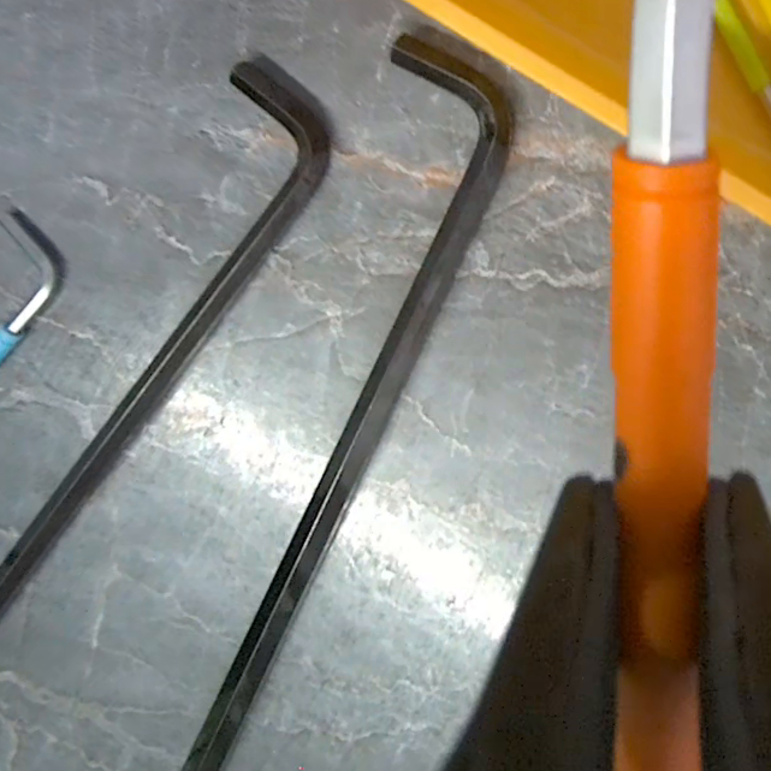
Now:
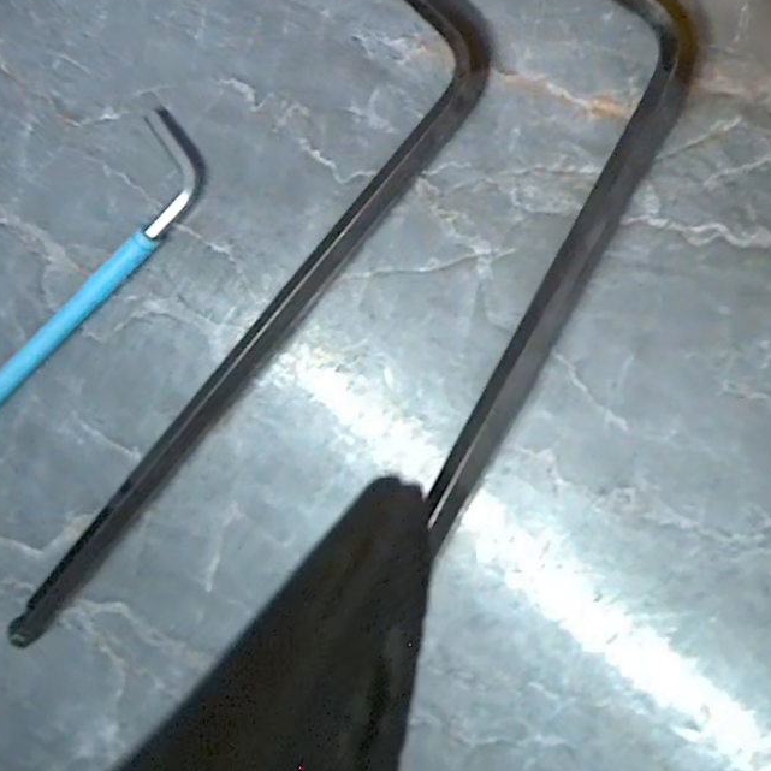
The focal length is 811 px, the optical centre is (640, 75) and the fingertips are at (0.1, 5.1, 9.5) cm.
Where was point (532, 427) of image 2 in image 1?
[387, 462]
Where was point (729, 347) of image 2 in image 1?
[554, 373]
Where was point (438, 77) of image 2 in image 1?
[283, 162]
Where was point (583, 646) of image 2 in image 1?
[443, 642]
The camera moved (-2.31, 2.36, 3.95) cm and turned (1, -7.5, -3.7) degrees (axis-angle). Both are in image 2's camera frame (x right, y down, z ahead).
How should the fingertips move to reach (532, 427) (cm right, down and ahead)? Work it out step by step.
Same point in image 1: (387, 462)
Lens distortion: small
Corrected for the turn = (387, 462) rotated by (-1, 7.5, 3.7) degrees = (474, 453)
Shift in x = 474 − 532 = -58 px
Pixels from centre = 474 − 640 = -166 px
Depth = (focal length × move right − pixels from centre × move ahead) / shift = (811 × (-2.31) − (-166) × 3.95) / (-58) = (-1873.41 − (-655.7)) / (-58) = -1217.71 / (-58) = 21.0 cm
Right of the camera ≈ -2.8 cm
Down from the camera ≈ 8.5 cm
Offset = (right, down, depth) − fingertips = (-2.8, 8.5, 21.0) − (0.1, 5.1, 9.5) = (-2.9, 3.4, 11.5) cm
Between the fingers? no
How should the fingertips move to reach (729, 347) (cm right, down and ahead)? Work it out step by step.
Same point in image 1: (554, 373)
Lens distortion: small
Corrected for the turn = (554, 373) rotated by (-1, 7.5, 3.7) degrees = (641, 384)
Shift in x = 641 − 729 = -88 px
Pixels from centre = 641 − 640 = 1 px
Depth = (focal length × move right − pixels from centre × move ahead) / shift = (811 × (-2.31) − 1 × 3.95) / (-88) = (-1873.41 − 3.95) / (-88) = -1877.36 / (-88) = 21.3 cm
Right of the camera ≈ 2.3 cm
Down from the camera ≈ 6.6 cm
Offset = (right, down, depth) − fingertips = (2.3, 6.6, 21.3) − (0.1, 5.1, 9.5) = (2.2, 1.5, 11.8) cm
Between the fingers? no
